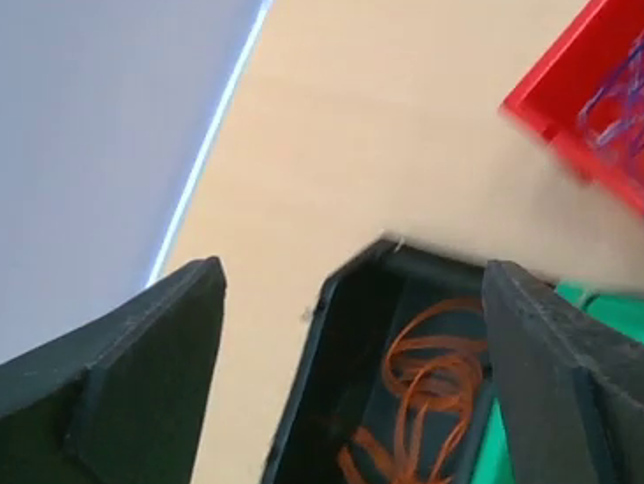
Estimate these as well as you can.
the black bin at (322, 365) depth: 41.8 centimetres.
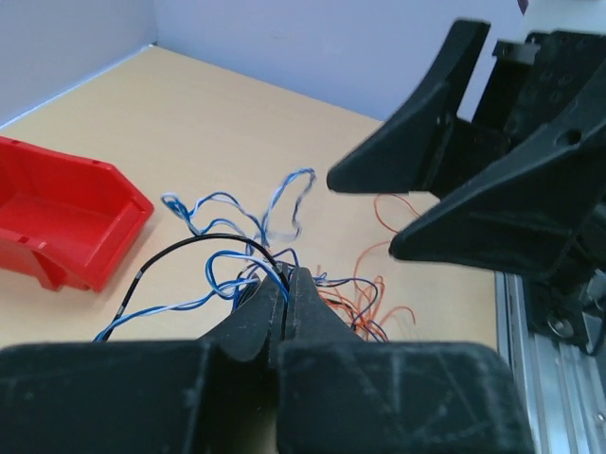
point (115, 285) depth: 38.4 centimetres.
